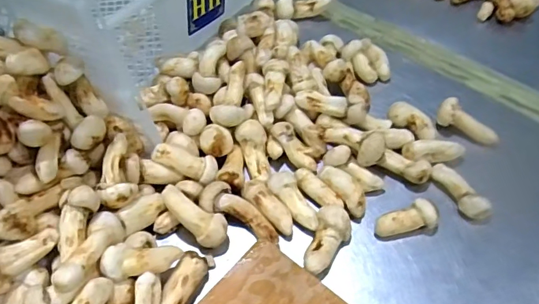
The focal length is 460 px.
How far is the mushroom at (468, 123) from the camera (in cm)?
64.8
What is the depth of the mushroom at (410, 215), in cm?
57.2
